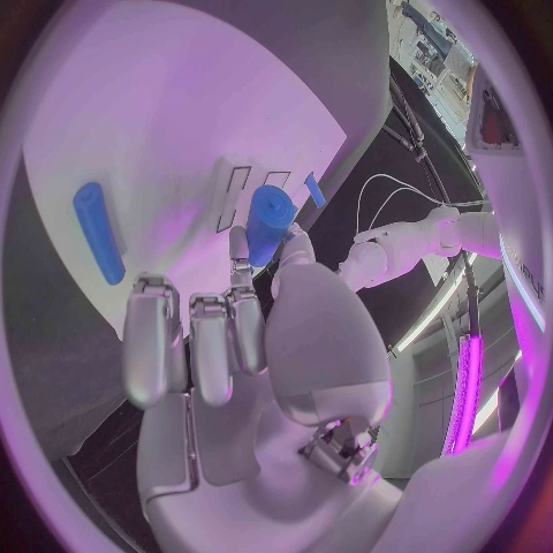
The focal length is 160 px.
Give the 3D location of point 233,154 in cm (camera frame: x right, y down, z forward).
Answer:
(-2.8, -7.1, 9.8)

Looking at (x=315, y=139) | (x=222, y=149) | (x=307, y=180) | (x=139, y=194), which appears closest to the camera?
(x=139, y=194)

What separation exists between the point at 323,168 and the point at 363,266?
183 millimetres

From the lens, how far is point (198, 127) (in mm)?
65

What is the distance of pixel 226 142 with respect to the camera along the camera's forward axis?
0.086 metres

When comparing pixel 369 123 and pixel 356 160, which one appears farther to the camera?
pixel 356 160

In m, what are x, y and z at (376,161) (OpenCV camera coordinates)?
(0.469, -0.409, 0.527)

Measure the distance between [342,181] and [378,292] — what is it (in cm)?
66.4

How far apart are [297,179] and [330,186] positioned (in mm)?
324

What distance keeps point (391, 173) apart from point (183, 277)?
83.0 centimetres

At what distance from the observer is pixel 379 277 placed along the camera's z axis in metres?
0.298

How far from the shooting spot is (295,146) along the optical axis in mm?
148

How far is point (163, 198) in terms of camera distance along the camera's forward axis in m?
0.077

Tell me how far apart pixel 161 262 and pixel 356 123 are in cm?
36.7

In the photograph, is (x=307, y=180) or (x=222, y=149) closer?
(x=222, y=149)

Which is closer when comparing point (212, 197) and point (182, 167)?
point (182, 167)

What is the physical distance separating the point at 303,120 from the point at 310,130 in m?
0.025

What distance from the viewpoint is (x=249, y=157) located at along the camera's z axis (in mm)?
111

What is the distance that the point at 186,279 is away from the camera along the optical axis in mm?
159

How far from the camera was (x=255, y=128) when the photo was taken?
0.094m

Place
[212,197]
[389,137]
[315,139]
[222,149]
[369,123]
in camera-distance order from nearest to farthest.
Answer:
[222,149] → [212,197] → [315,139] → [369,123] → [389,137]

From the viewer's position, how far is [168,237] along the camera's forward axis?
0.102 metres

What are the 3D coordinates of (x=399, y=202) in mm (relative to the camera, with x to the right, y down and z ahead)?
(635, -293, 580)
